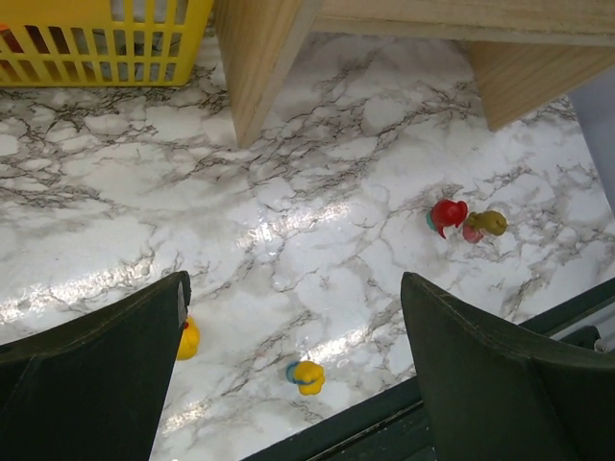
Question: In terms of depth, which comes first from the camera: the surface at column 77, row 52 or the surface at column 363, row 187?
Answer: The surface at column 77, row 52.

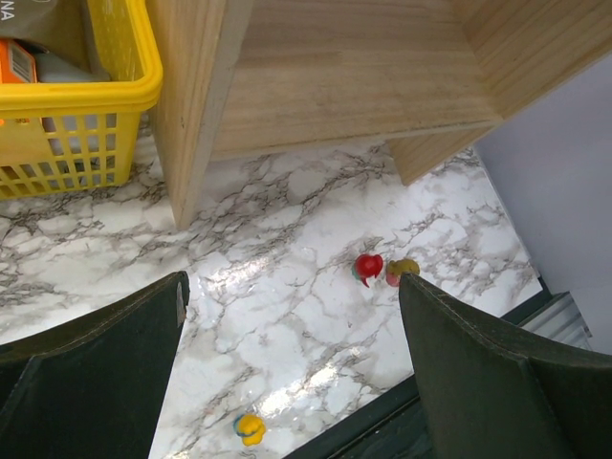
Question: In terms of depth, which comes first from the camera: the surface at column 121, row 426 or the surface at column 328, row 108?
Answer: The surface at column 121, row 426.

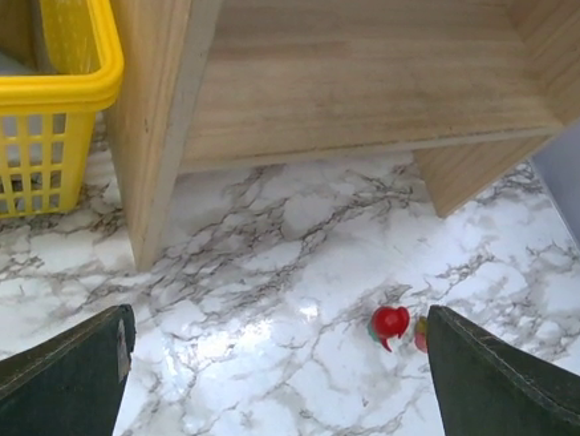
Question: In terms of depth, which comes first from the camera: the surface at column 181, row 41 or the surface at column 165, row 160?
Answer: The surface at column 181, row 41.

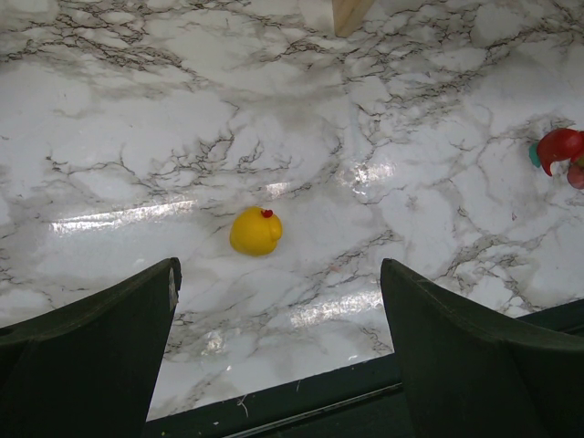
Question: In terms of depth, which comes first from the camera: the surface at column 172, row 105 or the surface at column 254, row 219?
Answer: The surface at column 254, row 219.

